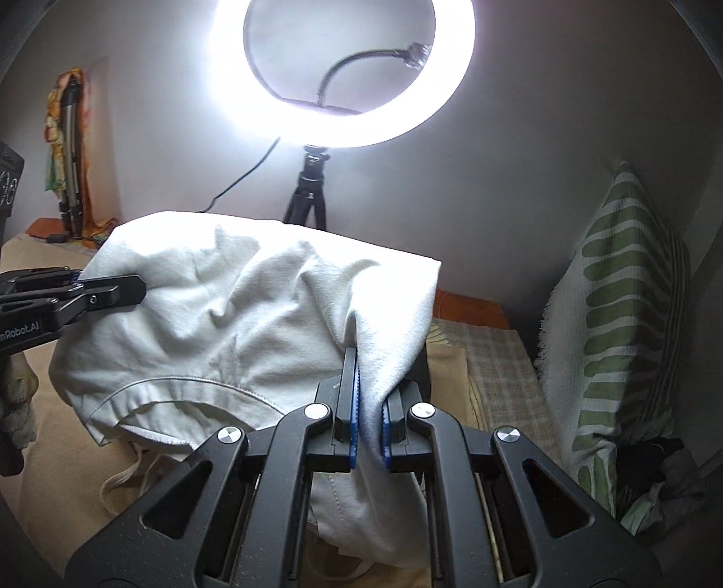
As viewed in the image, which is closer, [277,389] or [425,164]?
[277,389]

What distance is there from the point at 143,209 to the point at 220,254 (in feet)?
1.225

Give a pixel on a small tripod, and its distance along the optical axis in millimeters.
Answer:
(310,195), 320 millimeters

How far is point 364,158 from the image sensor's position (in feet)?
1.115

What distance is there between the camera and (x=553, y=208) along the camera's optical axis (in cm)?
36.6

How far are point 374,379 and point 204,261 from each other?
143mm

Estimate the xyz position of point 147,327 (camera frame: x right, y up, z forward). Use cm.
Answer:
(-14.0, -2.6, 14.2)

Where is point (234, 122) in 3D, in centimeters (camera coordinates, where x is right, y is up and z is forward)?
(-16.5, 21.4, 29.1)

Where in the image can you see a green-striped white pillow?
(619, 326)

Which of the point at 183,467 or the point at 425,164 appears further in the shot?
the point at 425,164

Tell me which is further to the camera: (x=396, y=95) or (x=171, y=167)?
(x=171, y=167)

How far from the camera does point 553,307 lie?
432mm

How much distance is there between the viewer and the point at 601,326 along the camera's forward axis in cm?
33.6

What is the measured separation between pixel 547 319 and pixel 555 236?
153 mm

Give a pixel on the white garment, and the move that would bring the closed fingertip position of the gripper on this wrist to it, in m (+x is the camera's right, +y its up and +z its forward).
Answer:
(226,326), offset (-0.088, 0.011, 0.035)

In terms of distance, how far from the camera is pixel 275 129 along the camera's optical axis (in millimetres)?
255

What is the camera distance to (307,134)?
25.2 cm

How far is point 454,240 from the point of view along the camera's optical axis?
1.395 feet

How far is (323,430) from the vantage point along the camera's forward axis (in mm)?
73

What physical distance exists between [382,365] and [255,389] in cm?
8.6

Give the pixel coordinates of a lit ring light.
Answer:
(344,68)
